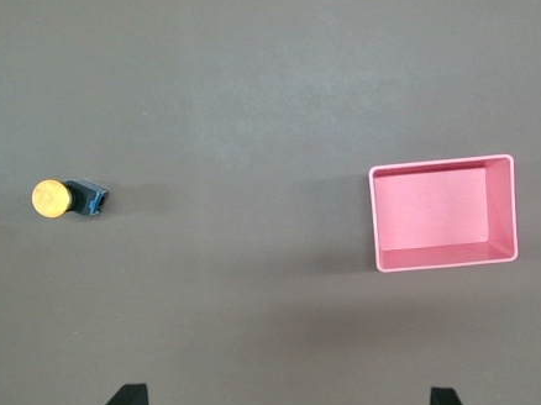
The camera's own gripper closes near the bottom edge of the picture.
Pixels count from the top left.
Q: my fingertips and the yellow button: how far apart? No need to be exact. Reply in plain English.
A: About 43 cm.
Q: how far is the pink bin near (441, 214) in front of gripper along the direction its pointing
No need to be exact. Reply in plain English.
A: Roughly 39 cm ahead of the tips.
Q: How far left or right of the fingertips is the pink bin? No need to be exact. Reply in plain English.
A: Around 15 cm right.
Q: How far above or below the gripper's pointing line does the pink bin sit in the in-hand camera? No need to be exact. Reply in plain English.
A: 3 cm up in the wrist view.
